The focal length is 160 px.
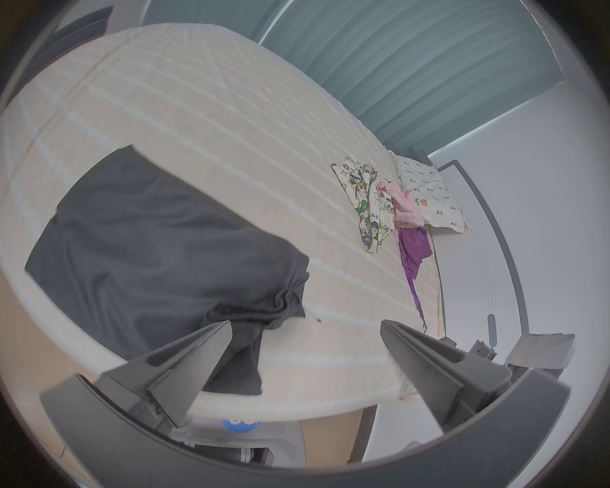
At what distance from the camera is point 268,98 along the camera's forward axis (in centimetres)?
37.5

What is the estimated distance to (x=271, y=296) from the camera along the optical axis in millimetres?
199

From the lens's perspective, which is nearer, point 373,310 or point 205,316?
point 205,316

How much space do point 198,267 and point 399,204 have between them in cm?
52.8

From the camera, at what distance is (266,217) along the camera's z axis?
0.808 feet

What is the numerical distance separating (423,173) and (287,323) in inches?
52.14

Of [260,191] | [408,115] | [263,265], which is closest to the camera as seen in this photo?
[263,265]

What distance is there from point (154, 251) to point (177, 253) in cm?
2.4

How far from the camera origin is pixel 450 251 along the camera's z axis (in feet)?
2.561

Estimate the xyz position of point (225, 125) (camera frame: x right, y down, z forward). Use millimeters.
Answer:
(-150, -227, 253)

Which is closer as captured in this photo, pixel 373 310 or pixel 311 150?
pixel 373 310

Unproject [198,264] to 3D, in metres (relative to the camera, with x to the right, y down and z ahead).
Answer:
(-0.104, 0.020, 0.145)

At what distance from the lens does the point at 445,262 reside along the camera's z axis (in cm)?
78.3

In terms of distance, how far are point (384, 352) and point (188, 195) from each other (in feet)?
1.519

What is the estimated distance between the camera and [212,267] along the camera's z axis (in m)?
0.154

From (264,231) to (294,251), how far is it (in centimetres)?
5.1

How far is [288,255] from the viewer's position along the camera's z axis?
228 millimetres

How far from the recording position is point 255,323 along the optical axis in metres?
0.175

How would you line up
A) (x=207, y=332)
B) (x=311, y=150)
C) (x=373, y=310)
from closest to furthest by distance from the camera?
(x=207, y=332), (x=373, y=310), (x=311, y=150)

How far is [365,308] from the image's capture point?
32.1cm

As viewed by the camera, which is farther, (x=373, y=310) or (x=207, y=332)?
(x=373, y=310)

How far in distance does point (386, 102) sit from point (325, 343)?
1677 mm

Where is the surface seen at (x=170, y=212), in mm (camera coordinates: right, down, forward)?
(-138, -33, 140)
